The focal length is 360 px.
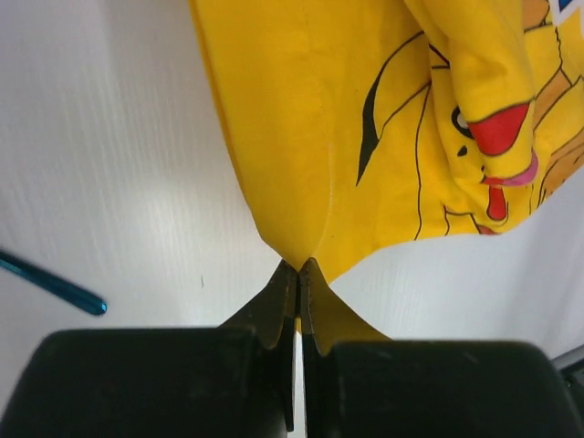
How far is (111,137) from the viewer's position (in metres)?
0.162

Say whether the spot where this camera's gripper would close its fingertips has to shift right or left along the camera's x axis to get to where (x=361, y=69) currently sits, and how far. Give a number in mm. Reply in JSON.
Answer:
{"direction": "right", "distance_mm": 34}

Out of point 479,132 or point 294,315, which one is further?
point 479,132

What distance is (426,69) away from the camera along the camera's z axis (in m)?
0.203

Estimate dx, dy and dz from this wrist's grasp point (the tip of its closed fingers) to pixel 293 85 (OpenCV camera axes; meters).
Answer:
(-0.003, -0.084, 0.022)

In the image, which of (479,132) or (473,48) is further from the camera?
(479,132)

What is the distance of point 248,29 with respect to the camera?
155 millimetres

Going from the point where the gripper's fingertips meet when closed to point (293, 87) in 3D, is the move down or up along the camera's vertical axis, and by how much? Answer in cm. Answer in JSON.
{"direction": "up", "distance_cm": 8.3}

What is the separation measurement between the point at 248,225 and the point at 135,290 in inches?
2.88

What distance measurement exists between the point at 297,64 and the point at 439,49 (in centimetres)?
7.9

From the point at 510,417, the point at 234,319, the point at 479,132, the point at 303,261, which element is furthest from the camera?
the point at 479,132

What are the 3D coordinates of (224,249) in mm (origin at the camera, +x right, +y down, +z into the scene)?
(-42, 18, 211)

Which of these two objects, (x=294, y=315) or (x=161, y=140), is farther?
(x=161, y=140)

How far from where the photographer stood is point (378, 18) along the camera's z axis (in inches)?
7.17

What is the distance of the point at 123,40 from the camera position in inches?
5.83

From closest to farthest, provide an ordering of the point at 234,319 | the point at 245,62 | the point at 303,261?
1. the point at 234,319
2. the point at 303,261
3. the point at 245,62

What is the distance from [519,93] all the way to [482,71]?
0.083ft

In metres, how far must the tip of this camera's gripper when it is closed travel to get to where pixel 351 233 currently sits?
0.091

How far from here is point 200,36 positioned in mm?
152

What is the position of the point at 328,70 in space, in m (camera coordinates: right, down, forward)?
(0.016, -0.076, 0.181)

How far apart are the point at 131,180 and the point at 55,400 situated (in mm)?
159

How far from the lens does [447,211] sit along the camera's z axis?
256 mm

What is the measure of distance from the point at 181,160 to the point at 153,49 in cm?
5.1

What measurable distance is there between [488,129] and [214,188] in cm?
15.5

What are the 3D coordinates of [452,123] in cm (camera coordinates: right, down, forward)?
(9.3, -5.7, 21.1)

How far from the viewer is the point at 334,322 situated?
8.1cm

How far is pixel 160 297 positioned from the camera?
0.208 m
